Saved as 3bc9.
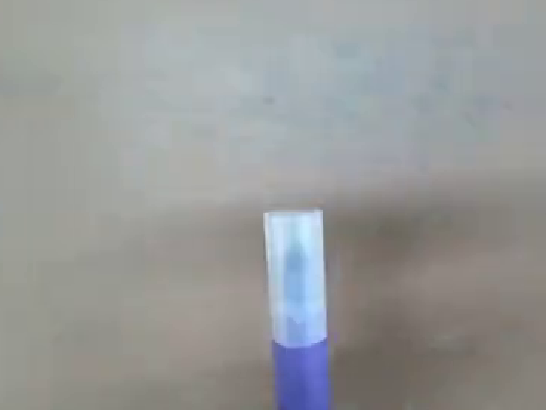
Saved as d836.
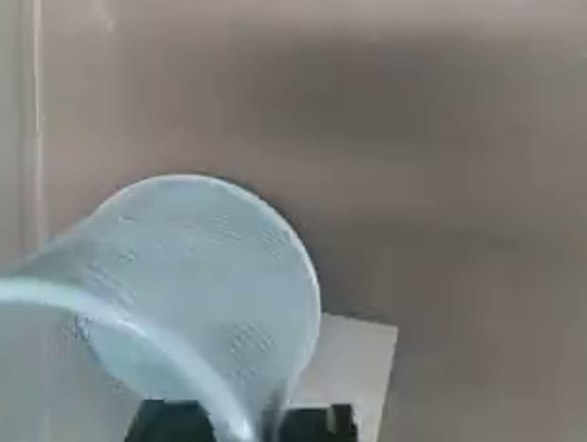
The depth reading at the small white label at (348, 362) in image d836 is 23.6 cm.
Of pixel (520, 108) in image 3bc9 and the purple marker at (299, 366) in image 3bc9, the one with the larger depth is pixel (520, 108) in image 3bc9.
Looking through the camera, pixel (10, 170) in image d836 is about 22.8 cm away.
